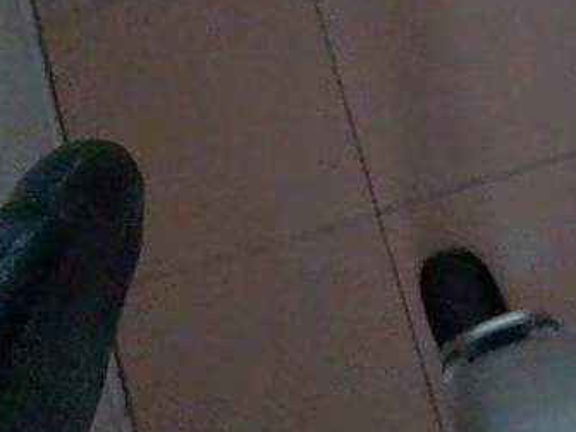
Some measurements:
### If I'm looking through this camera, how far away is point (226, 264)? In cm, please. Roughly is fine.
72

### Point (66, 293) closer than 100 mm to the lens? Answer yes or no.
yes

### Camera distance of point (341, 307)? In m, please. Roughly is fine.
0.69

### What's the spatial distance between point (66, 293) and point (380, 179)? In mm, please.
614

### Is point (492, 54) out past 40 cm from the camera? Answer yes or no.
yes

